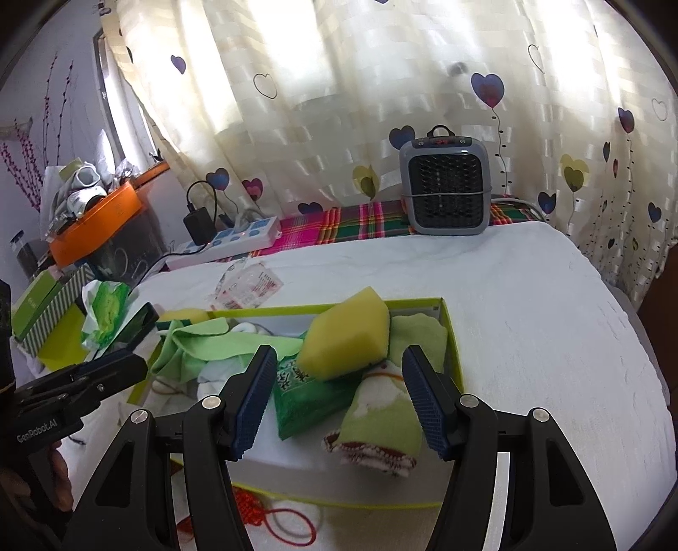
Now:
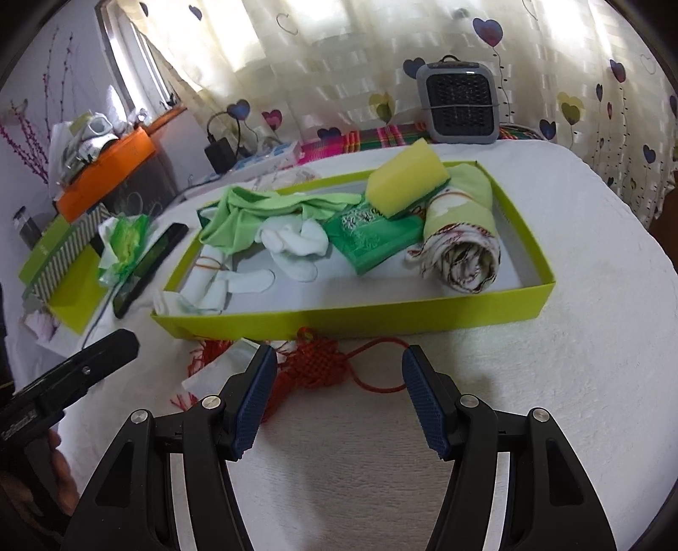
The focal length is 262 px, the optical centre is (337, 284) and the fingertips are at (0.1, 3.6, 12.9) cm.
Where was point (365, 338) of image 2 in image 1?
[280, 501]
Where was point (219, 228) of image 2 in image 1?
[167, 363]
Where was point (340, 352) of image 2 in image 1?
[259, 507]
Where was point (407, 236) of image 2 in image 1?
[336, 404]
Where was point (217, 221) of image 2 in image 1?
[165, 356]
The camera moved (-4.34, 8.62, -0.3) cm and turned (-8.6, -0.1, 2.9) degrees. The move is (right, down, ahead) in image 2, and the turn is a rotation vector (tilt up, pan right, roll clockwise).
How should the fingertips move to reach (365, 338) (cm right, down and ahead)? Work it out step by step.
Same point in image 1: (280, 501)
Lens distortion: too large to triangulate
Depth by eye ≈ 14.4 cm
Right of the camera = (x - centre x) * depth / focal length = (365 - 337) * 14.4 / 262 = 1.5 cm
Down from the camera = (y - centre y) * depth / focal length = (338 - 284) * 14.4 / 262 = 3.0 cm
From the fingertips = (right, down, depth) - fingertips = (1.5, 3.0, 14.4) - (0.1, 3.6, 12.9) = (1.4, -0.6, 1.5) cm
Would the fingertips close on that exact spot? no
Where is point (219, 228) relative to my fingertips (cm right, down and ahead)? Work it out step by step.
Same point in image 1: (167, 363)
Lens distortion: too large to triangulate
Depth by eye ≈ 17.7 cm
Right of the camera ≈ -8.8 cm
Down from the camera ≈ -4.2 cm
From the fingertips = (right, down, depth) - fingertips = (-8.8, -4.2, 17.7) - (0.1, 3.6, 12.9) = (-8.9, -7.8, 4.8) cm
Would the fingertips close on that exact spot? no
